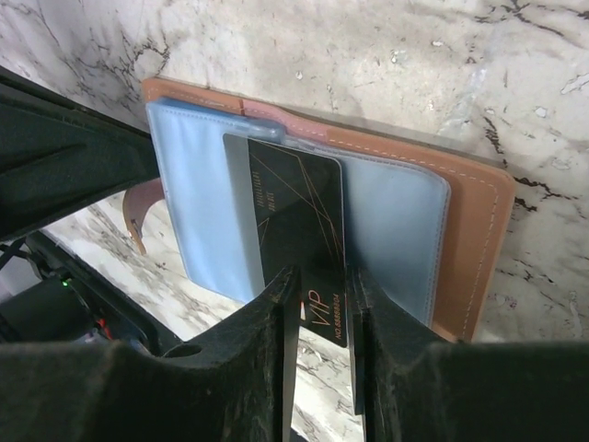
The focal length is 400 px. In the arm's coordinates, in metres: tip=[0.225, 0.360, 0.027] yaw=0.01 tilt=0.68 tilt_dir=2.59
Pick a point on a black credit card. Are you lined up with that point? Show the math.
Black credit card: at (295, 177)
Where the gripper would land if lowered straight down: (326, 272)
Offset right in the picture ≈ -0.011 m
Offset up in the picture ≈ 0.036 m
Picture right, in the arm's axes = (cos(yaw), sin(yaw)) = (cos(0.01), sin(0.01)) = (1.000, 0.010)
Picture up, in the arm's axes = (-sin(yaw), cos(yaw)) = (-0.010, 1.000)
Move = offset right * picture right + offset up * picture up = -0.011 * (1.000, 0.010) + 0.036 * (-0.010, 1.000) = (-0.011, 0.036) m
New position = tip + move = (0.225, 0.360) + (-0.011, 0.036) = (0.214, 0.396) m
Distance to move = sqrt((-0.011)^2 + 0.036^2) = 0.038 m
Lined up (within 0.02 m)? 0.038 >= 0.02, so no
